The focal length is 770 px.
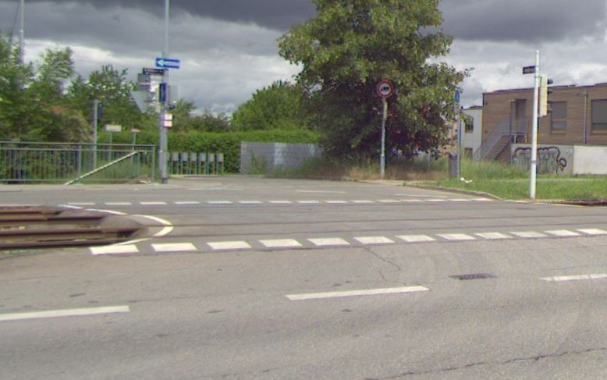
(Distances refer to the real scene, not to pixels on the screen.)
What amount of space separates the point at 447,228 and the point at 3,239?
602cm

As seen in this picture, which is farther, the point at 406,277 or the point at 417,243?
the point at 417,243

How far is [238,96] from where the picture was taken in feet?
252

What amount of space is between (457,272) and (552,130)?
4572 cm

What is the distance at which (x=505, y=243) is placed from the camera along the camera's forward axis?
417 inches

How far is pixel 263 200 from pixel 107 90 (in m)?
62.9

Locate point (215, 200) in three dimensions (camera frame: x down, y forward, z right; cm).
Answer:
(19, 1643, -169)

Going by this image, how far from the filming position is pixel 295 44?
1157 inches

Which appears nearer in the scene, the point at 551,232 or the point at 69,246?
the point at 69,246

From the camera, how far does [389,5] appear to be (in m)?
28.0

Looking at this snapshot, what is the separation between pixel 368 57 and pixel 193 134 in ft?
73.4

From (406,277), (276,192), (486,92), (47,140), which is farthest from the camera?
(486,92)

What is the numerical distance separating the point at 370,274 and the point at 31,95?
21.4m

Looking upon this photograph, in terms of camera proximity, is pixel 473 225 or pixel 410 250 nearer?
pixel 410 250

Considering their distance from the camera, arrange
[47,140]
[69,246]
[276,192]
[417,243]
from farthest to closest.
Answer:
[47,140] > [276,192] > [417,243] > [69,246]

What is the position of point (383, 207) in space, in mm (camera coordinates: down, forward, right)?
(326, 15140, 1583)

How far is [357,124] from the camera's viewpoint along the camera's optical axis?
29.8 m

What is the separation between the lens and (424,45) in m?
31.9

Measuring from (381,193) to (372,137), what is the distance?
11.4m

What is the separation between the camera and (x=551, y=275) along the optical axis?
8378 millimetres

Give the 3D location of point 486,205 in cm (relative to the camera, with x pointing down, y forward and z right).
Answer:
(33, 1572, 379)

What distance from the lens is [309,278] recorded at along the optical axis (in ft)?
27.9

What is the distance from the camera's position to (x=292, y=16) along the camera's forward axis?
32.1 meters
